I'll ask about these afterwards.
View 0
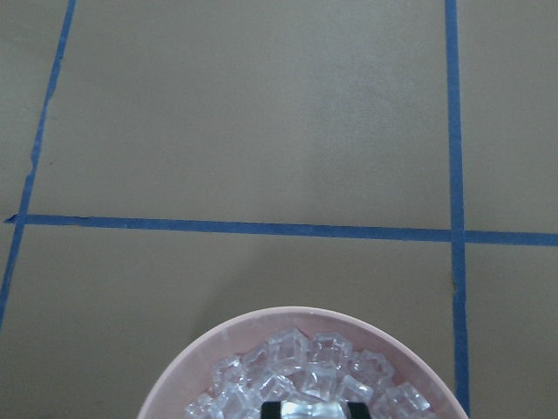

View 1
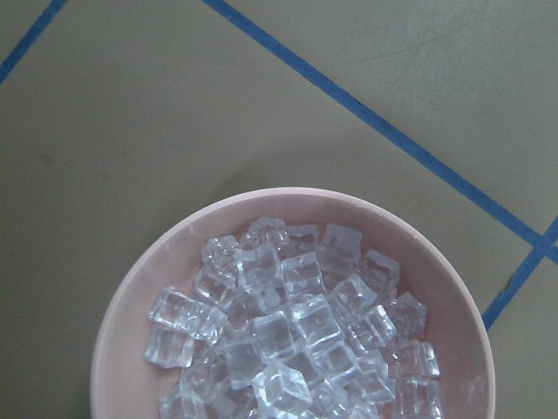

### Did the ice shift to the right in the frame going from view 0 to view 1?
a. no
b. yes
a. no

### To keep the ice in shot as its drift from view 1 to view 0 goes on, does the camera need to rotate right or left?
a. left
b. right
b. right

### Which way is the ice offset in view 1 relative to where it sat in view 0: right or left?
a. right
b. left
b. left

